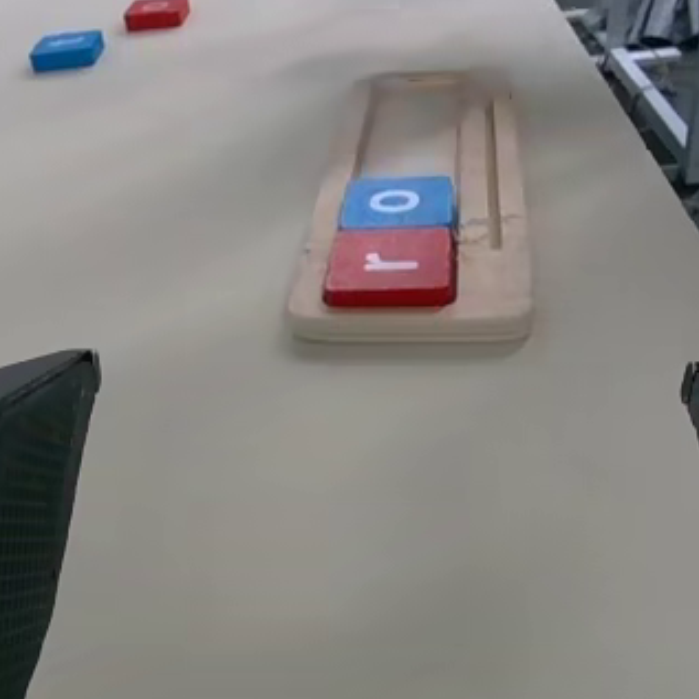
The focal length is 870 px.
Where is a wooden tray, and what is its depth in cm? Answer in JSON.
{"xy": [492, 309], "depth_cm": 20.7}
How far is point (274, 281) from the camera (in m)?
0.242
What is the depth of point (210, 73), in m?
0.385
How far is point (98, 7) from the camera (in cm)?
50.4
